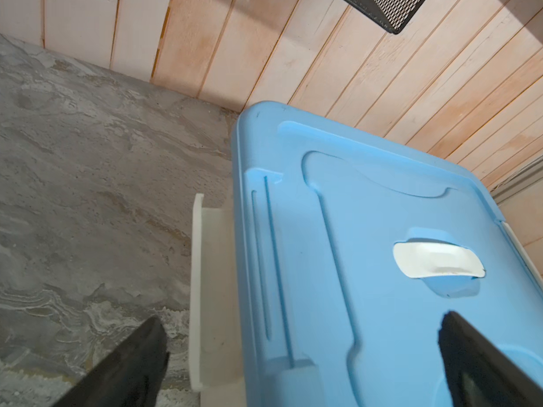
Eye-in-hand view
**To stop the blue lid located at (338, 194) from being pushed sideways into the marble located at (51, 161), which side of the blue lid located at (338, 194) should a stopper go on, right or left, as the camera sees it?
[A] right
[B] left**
[B] left

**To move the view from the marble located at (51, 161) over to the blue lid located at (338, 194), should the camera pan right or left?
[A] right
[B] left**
[A] right

